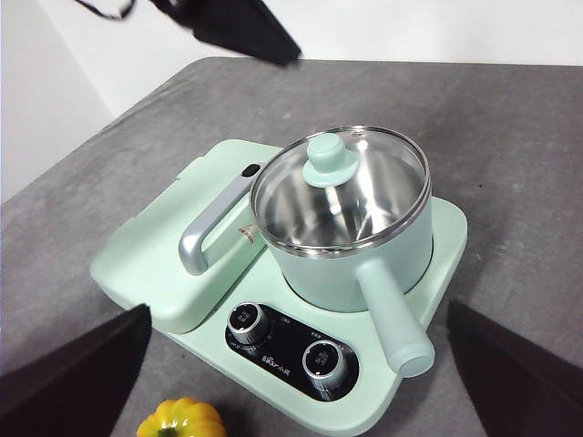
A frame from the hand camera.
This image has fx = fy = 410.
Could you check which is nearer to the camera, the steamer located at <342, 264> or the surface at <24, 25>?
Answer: The steamer located at <342, 264>.
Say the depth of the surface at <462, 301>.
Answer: ~16.0 inches.
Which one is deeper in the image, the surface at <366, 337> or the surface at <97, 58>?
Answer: The surface at <97, 58>.
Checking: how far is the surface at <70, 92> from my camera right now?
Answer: ~55.3 inches.
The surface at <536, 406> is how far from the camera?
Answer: ~3.3 inches.
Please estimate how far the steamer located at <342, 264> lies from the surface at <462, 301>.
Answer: ~6.4 inches.
